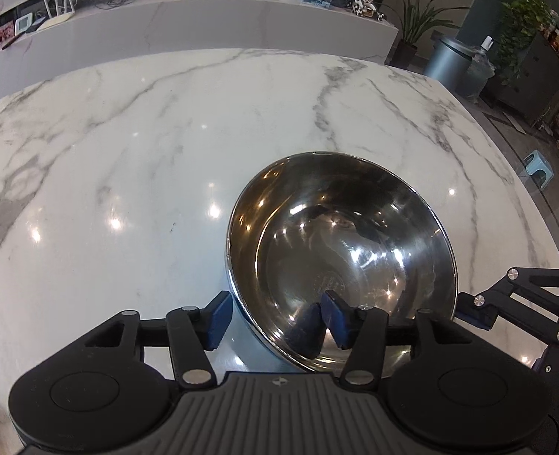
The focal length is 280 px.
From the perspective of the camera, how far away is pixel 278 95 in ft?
1.029

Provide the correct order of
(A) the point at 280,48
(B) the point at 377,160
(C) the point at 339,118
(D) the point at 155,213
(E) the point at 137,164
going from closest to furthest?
(D) the point at 155,213 < (E) the point at 137,164 < (B) the point at 377,160 < (C) the point at 339,118 < (A) the point at 280,48

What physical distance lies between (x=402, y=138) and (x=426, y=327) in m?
0.306

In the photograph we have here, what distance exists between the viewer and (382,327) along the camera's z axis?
0.276ft

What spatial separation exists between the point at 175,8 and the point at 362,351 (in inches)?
53.68

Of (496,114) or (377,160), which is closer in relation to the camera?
(377,160)

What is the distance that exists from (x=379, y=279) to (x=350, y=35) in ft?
4.861

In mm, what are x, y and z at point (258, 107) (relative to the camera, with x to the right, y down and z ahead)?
(-23, -136, 293)

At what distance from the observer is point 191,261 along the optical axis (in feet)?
0.610

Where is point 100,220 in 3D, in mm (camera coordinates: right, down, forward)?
(-142, -6, 186)

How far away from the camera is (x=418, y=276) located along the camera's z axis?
16.0 cm

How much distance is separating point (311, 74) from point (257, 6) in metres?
1.002

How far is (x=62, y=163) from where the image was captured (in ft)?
0.673

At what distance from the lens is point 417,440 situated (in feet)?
0.124

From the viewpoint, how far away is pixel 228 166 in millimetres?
237

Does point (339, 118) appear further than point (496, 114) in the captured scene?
No

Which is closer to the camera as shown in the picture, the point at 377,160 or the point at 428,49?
the point at 377,160

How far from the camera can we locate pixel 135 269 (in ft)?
0.570

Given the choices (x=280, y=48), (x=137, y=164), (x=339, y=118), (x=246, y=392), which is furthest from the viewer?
(x=280, y=48)

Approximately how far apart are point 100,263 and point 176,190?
3.37 inches

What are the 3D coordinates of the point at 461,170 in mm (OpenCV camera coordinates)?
(256, -80, 321)

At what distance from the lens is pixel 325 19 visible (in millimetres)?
1079

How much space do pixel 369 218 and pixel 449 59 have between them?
1.757 metres
